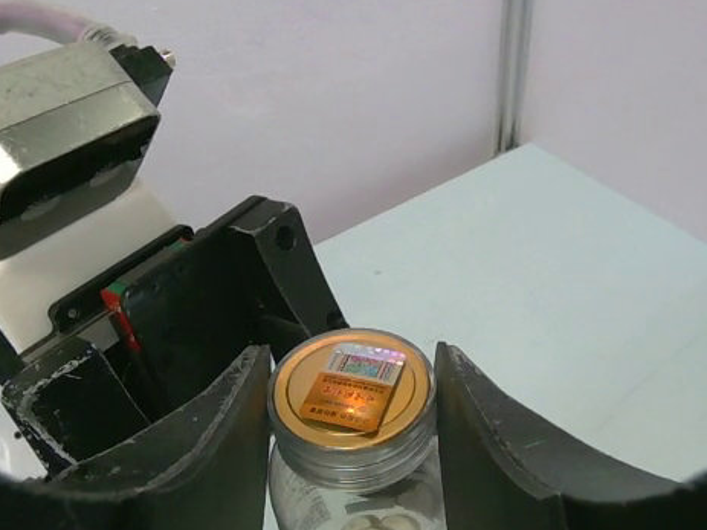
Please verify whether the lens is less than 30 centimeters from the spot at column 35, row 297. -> Yep
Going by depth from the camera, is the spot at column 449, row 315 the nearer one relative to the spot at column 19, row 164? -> Nope
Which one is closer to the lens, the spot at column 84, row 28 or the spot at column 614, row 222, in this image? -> The spot at column 84, row 28
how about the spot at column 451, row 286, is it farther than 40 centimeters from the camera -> Yep
